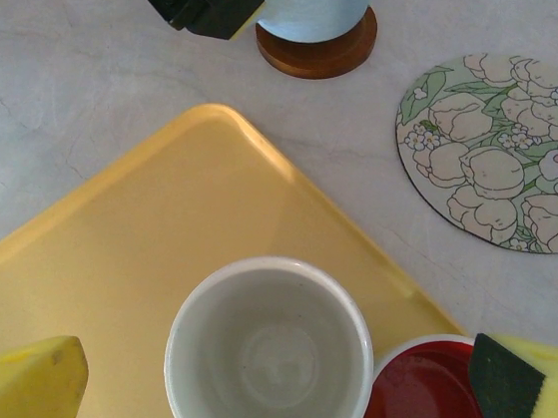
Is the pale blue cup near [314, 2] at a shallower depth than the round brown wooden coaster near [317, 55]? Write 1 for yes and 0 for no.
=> 1
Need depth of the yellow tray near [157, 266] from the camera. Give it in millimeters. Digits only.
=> 278
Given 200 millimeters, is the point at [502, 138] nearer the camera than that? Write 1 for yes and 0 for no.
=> 0
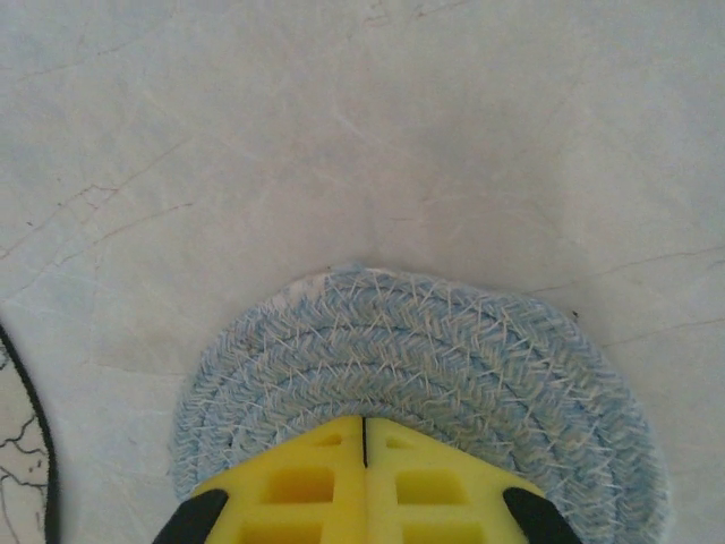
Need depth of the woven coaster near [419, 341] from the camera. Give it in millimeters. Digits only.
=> 88
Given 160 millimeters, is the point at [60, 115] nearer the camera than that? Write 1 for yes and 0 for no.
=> 1
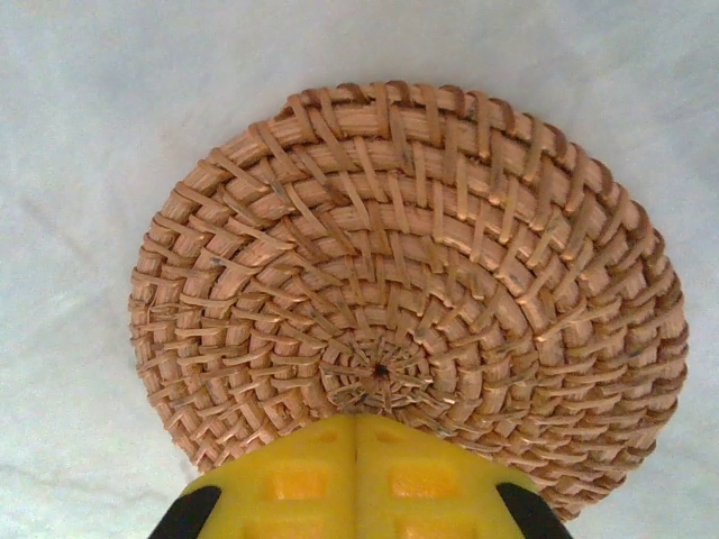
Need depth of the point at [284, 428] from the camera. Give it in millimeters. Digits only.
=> 94
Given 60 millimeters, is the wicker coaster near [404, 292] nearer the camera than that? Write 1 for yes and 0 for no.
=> 0
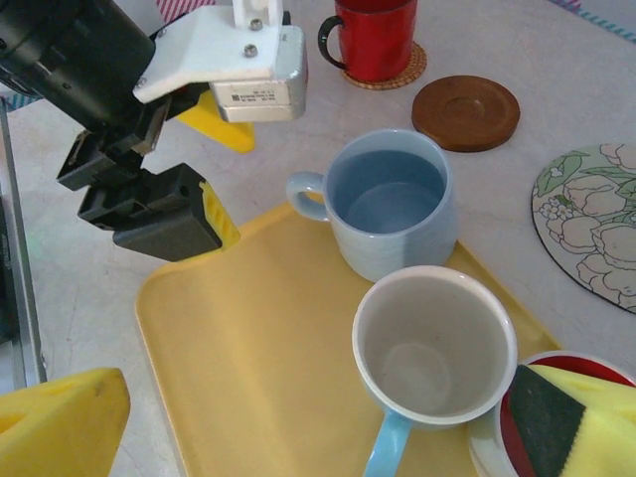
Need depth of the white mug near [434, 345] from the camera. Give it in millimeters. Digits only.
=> 287
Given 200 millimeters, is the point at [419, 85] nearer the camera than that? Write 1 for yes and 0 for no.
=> 0
